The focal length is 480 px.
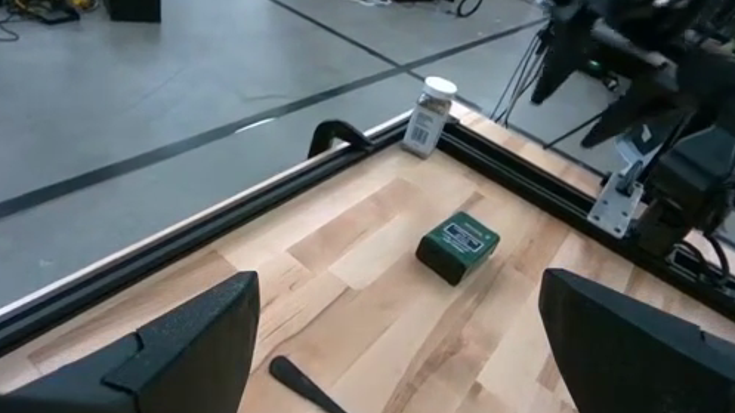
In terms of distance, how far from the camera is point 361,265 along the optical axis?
499 mm

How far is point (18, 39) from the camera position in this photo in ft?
7.735

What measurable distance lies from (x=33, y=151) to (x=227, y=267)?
174.6 centimetres

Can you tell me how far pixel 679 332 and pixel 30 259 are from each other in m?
1.702

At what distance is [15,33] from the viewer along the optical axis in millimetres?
2387

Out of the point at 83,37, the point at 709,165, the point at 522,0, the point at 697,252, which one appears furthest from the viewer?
the point at 522,0

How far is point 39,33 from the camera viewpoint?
244.6 cm

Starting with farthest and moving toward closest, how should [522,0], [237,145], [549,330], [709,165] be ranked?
1. [522,0]
2. [237,145]
3. [709,165]
4. [549,330]

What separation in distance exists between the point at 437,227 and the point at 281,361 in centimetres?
23.0

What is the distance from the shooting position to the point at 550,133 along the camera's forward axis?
2.954 m

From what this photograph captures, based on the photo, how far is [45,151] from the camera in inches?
69.93

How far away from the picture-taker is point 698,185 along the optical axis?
535mm

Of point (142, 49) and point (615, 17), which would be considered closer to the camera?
point (615, 17)

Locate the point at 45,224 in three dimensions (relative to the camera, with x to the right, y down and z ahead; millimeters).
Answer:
(-1045, 57, 1517)

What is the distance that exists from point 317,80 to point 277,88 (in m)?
0.282

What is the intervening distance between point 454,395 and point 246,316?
0.355 m

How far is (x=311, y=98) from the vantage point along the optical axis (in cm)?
261.8

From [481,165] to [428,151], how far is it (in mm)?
83

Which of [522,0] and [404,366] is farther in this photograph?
[522,0]

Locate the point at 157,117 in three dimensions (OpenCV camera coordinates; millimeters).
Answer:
(-947, -400, 2131)

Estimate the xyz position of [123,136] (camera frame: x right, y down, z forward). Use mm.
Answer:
(-1019, -290, 1967)

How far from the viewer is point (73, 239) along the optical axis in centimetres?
149.9

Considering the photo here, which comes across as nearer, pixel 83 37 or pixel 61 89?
pixel 61 89
